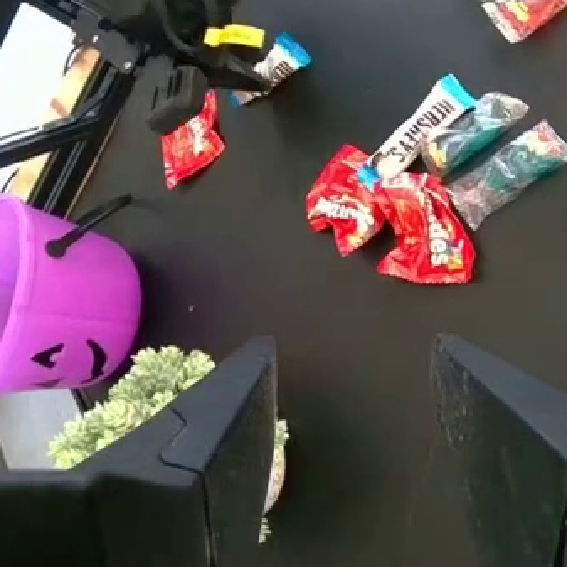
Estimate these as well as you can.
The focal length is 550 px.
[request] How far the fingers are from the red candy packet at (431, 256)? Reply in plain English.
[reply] Distance is 9.6 in.
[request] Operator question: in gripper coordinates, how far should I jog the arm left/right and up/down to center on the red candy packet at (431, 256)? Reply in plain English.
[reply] It's 2.6 in to the right and 2.4 in down in the gripper's frame.
